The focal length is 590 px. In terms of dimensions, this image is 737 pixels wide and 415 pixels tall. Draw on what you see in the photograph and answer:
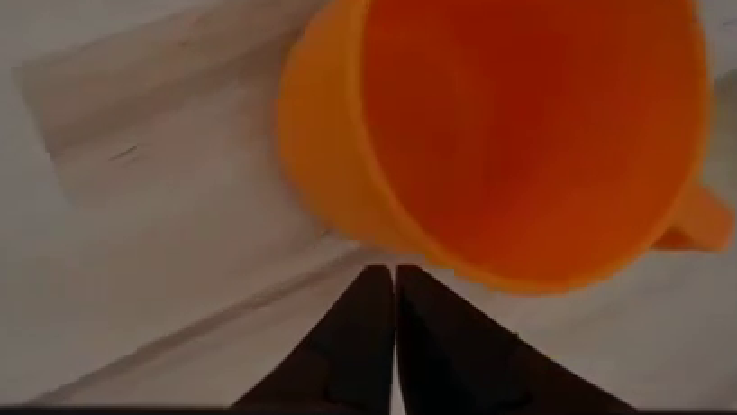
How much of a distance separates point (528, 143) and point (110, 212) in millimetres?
126

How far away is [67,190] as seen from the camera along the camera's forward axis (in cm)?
17.2

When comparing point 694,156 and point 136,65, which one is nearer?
point 694,156

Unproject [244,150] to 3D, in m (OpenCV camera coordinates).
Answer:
(-0.041, -0.019, 0.189)

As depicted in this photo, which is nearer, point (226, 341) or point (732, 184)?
point (226, 341)

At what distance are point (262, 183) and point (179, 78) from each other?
0.139 feet

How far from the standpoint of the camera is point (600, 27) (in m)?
0.138

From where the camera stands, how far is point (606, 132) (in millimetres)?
143

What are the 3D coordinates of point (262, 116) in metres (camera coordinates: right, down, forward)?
(-0.035, -0.030, 0.190)

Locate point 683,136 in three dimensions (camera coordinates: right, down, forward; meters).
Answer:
(0.071, -0.016, 0.133)

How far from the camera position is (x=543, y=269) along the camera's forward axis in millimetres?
127

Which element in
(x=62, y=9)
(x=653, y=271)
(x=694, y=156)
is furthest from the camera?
(x=653, y=271)

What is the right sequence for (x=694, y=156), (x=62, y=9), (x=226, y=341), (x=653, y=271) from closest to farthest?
(x=694, y=156)
(x=62, y=9)
(x=226, y=341)
(x=653, y=271)

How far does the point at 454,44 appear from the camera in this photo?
0.555ft

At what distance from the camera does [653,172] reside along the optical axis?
0.135 m

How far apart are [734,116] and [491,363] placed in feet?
0.815

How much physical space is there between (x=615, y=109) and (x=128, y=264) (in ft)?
0.475

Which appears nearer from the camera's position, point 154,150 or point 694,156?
point 694,156

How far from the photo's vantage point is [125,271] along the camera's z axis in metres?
0.178

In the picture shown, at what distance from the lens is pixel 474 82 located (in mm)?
172

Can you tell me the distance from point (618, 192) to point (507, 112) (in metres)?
0.041

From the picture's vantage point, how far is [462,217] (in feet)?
0.558

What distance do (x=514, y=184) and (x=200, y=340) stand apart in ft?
0.359
